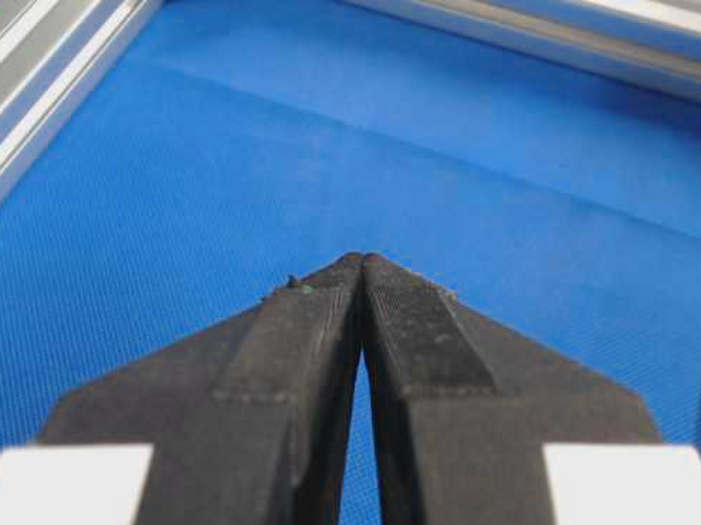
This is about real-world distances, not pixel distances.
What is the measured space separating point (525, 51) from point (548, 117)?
3.0cm

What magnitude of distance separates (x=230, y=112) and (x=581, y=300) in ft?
0.400

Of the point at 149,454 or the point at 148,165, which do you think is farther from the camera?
the point at 148,165

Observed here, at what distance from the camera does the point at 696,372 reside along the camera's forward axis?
238 millimetres

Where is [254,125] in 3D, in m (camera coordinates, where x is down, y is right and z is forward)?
(-0.043, -0.030, 0.282)

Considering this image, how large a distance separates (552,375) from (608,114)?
0.735 ft

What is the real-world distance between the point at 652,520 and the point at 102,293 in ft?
0.651

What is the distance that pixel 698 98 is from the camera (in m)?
0.294

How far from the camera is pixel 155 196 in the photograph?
0.262 metres

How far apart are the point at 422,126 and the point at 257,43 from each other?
6.6 centimetres

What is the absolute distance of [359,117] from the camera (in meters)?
0.286

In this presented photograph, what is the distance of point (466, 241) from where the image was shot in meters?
0.259

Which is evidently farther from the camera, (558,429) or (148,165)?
(148,165)

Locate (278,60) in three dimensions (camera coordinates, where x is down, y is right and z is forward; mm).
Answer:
(-67, -24, 300)

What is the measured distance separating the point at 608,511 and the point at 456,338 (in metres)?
0.035

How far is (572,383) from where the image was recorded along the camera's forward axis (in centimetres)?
8.4

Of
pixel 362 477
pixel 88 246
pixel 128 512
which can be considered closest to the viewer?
pixel 128 512

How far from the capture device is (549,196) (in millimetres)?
271

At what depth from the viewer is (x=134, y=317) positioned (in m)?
0.238

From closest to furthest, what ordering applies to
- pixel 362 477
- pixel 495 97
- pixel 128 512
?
pixel 128 512 → pixel 362 477 → pixel 495 97

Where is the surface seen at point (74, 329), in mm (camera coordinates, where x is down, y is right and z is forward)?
(18, -72, 235)

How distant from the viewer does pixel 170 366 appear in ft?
0.288

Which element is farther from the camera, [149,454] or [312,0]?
[312,0]
